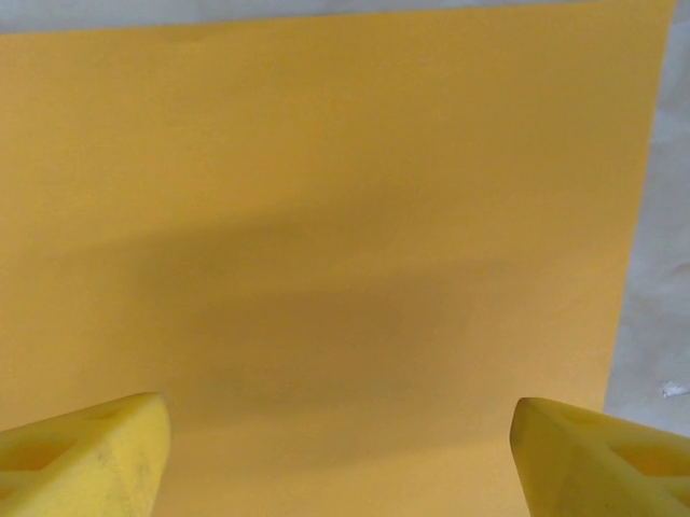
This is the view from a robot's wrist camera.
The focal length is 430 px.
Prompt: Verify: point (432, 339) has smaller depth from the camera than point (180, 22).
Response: Nope.

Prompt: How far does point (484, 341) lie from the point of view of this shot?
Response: That's 13.1 centimetres.

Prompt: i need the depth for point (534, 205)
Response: The depth is 11.7 centimetres.

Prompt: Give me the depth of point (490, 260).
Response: Roughly 12.2 centimetres.

